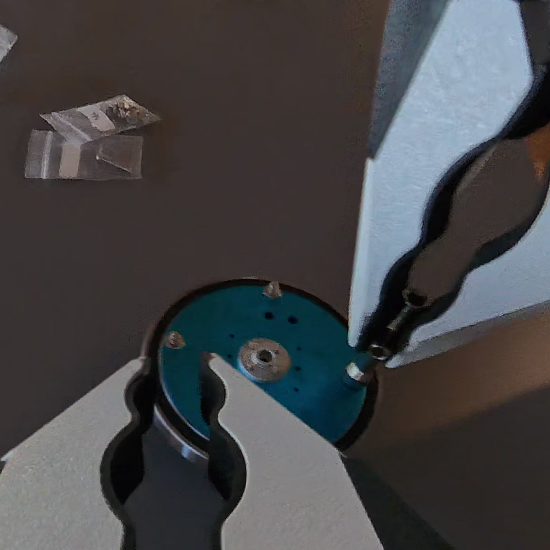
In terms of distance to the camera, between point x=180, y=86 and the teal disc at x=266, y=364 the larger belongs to point x=180, y=86.
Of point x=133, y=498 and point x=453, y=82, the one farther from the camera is point x=133, y=498.
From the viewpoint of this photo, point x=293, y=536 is 7 centimetres away.
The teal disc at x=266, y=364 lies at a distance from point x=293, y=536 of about 12 centimetres.
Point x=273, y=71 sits 42 centimetres from the camera.
